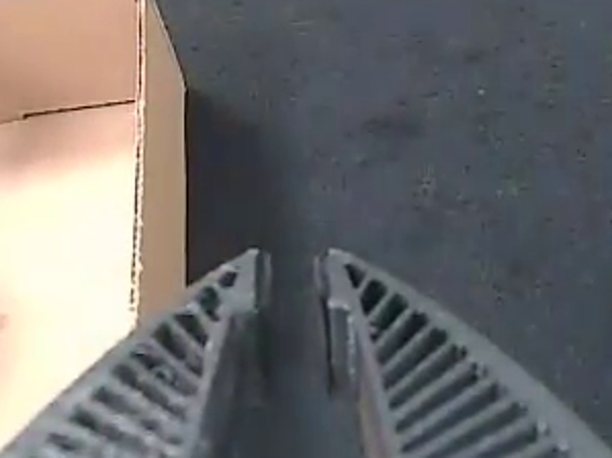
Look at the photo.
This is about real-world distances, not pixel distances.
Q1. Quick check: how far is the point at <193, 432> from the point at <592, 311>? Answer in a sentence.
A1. They're about 14.7 centimeters apart.

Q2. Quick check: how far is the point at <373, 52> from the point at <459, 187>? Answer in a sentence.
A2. They're about 5.4 centimeters apart.

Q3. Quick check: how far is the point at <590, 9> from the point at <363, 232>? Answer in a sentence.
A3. They're about 9.9 centimeters apart.

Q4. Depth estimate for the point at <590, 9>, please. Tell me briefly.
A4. 26.8 centimeters, roughly.

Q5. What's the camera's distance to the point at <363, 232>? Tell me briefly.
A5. Somewhere near 24.4 centimeters.

